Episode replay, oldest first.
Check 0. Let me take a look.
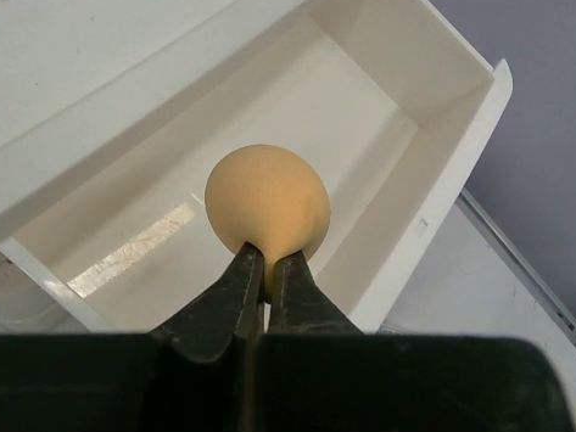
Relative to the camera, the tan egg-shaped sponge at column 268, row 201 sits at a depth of 14.0 cm.
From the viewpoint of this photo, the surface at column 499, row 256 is 53.6 cm away.
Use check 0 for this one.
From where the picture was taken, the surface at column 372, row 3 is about 27.8 cm away.
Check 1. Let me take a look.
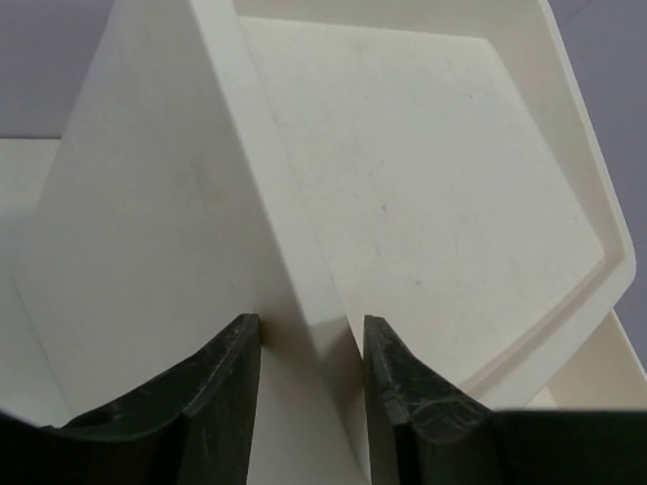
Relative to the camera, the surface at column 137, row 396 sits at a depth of 8.6 cm.
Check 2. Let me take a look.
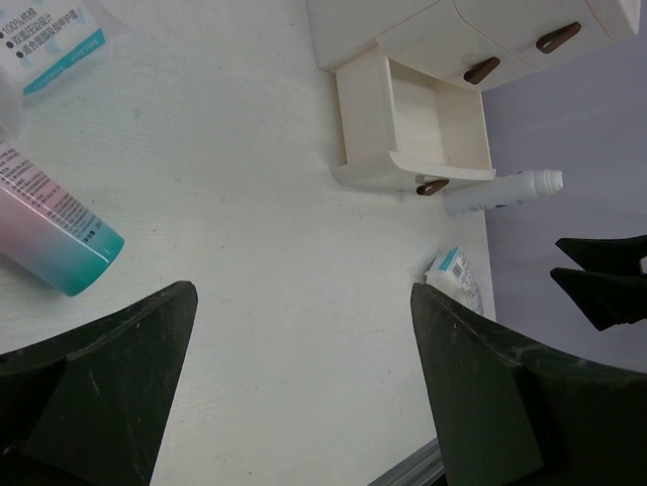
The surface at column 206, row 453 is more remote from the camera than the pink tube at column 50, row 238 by 9.1 cm.
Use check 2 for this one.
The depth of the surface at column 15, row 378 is 6.4 cm.
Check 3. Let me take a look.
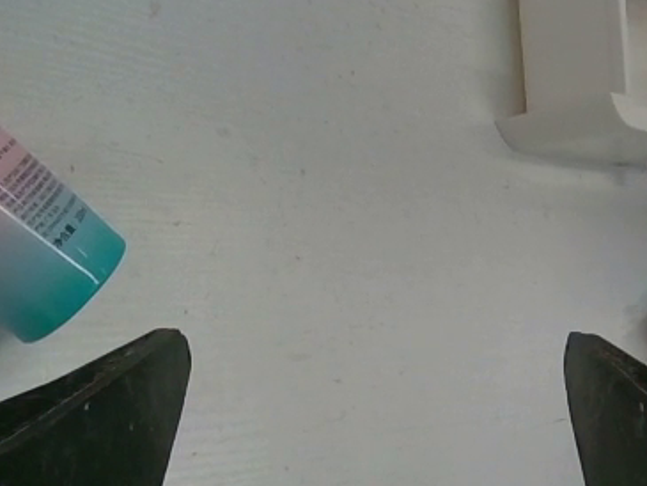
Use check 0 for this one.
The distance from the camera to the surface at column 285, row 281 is 10.9 cm.
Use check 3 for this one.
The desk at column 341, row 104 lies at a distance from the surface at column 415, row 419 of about 16.0 cm.
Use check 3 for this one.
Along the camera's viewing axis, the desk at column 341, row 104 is 33.2 cm out.
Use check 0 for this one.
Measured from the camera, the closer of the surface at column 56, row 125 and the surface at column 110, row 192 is the surface at column 56, row 125.
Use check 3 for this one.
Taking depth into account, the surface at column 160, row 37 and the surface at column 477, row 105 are 18.5 cm apart.
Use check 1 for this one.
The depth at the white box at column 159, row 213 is 17.2 cm.
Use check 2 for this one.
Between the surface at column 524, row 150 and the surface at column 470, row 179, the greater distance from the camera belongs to the surface at column 524, row 150.
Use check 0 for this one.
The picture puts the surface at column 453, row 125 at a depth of 27.0 cm.
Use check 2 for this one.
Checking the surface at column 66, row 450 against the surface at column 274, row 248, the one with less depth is the surface at column 66, row 450.
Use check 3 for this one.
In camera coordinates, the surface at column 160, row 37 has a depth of 28.2 cm.
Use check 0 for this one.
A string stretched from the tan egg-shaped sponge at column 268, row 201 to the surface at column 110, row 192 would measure 11.6 cm.
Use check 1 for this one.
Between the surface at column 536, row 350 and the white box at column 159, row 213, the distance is 16.7 cm.
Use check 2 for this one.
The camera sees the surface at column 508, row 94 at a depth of 74.4 cm.
